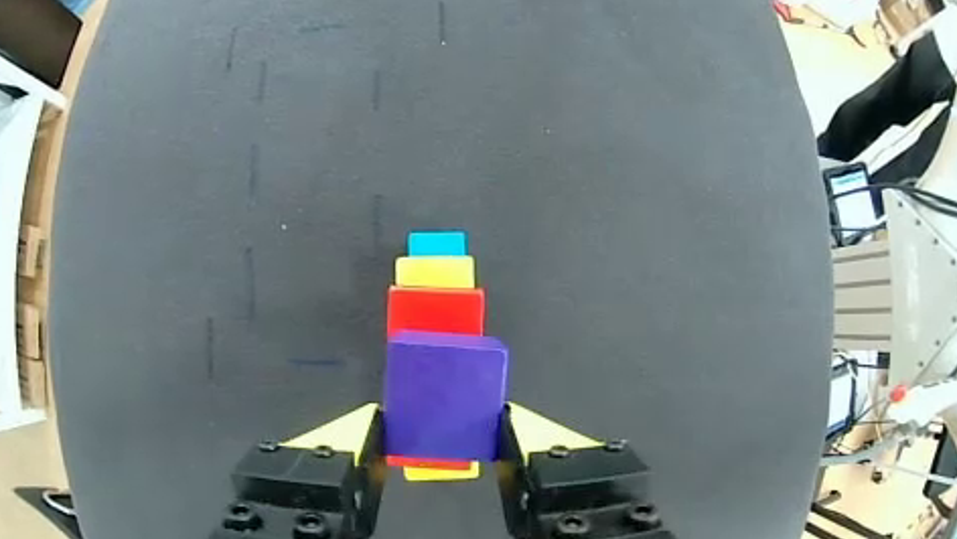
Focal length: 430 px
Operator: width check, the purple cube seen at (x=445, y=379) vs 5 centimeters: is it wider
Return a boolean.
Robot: false
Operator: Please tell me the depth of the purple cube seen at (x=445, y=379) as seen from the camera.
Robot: 10.9 centimeters
